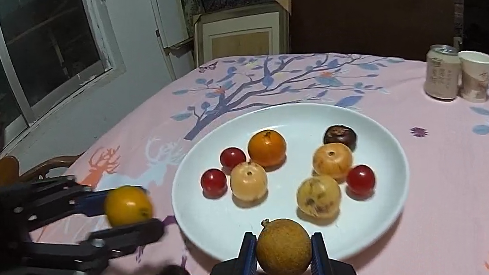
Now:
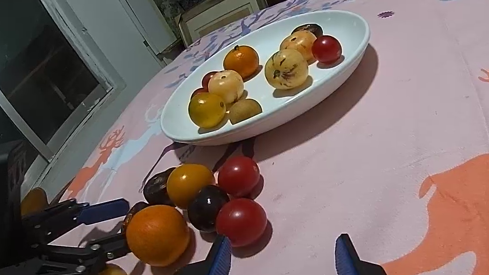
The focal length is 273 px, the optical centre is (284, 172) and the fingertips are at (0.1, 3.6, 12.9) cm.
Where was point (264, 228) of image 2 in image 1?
out of view
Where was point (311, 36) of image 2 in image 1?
[349, 156]
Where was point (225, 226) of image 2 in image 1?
out of view
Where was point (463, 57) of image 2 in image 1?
[477, 227]
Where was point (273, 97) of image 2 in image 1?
[297, 217]
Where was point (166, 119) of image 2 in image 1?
[177, 190]
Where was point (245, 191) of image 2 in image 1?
out of view
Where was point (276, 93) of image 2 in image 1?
[301, 214]
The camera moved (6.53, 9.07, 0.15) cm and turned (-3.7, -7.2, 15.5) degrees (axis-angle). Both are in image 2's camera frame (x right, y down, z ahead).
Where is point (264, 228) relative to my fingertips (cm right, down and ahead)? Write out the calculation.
Match in image 1: out of view, so can't triangulate
Estimated depth ≈ 16.1 cm
Right of the camera = (x - centre x) * depth / focal length = (264 - 284) * 16.1 / 273 = -1.2 cm
Down from the camera = (y - centre y) * depth / focal length = (228 - 172) * 16.1 / 273 = 3.3 cm
From the fingertips = (right, down, depth) - fingertips = (-1.2, 3.3, 16.1) - (0.1, 3.6, 12.9) = (-1.3, -0.3, 3.2) cm
Between the fingers? no
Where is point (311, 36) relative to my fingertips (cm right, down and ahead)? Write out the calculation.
Match in image 1: (349, 156)
Lens distortion: too large to triangulate
Estimated depth ≈ 27.0 cm
Right of the camera ≈ 3.0 cm
Down from the camera ≈ -14.8 cm
From the fingertips = (right, down, depth) - fingertips = (3.0, -14.8, 27.0) - (0.1, 3.6, 12.9) = (2.9, -18.4, 14.1) cm
Between the fingers? no
